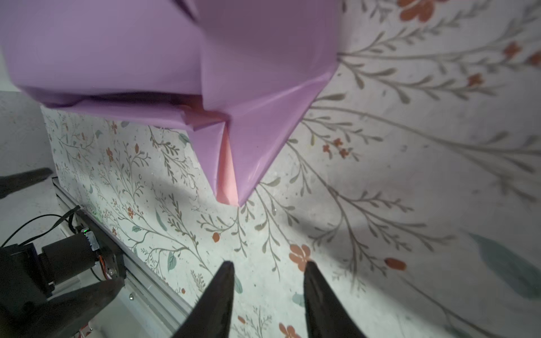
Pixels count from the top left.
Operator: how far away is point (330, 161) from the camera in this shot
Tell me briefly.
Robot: About 3.7 in.
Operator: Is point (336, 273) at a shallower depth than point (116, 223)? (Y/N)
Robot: Y
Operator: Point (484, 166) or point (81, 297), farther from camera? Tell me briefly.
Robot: Looks like point (81, 297).
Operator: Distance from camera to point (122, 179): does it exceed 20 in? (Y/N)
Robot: N
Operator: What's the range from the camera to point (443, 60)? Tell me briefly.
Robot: 2.6 in, roughly.
